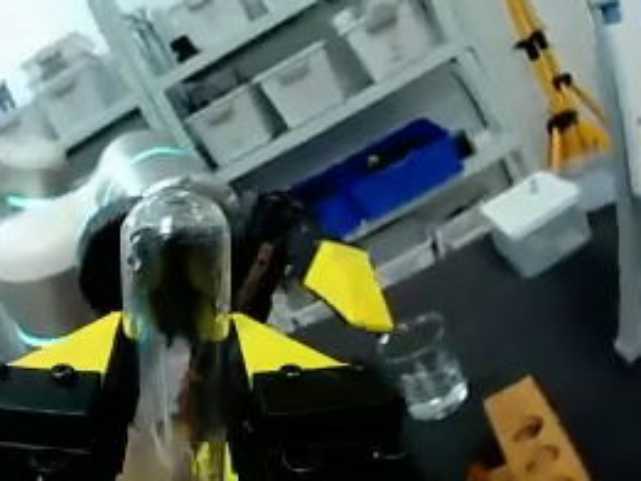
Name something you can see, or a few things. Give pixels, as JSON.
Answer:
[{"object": "small glass beaker", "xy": [421, 364]}]

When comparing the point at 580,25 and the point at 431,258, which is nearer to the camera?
the point at 431,258

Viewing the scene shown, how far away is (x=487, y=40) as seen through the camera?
2.24 metres

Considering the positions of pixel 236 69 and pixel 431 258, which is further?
pixel 236 69

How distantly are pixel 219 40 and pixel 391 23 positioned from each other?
0.66 meters

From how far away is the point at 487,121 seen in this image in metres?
2.29

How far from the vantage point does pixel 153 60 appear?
1941 mm

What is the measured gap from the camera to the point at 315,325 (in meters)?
0.80

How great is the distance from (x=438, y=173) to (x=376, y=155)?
45.0cm

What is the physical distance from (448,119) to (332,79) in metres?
0.79

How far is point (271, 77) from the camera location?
180.2 cm

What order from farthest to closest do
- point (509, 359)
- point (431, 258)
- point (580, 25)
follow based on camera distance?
point (580, 25) > point (431, 258) > point (509, 359)

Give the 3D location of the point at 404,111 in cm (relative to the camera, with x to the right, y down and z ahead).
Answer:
(40.4, -58.0, 236.5)

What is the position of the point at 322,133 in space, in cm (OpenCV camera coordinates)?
(1.6, -49.5, 240.0)

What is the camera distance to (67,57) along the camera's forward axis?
185.6cm

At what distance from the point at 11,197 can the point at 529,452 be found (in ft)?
2.18

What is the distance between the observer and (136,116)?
225.6 cm

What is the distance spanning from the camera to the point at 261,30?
1.75 metres
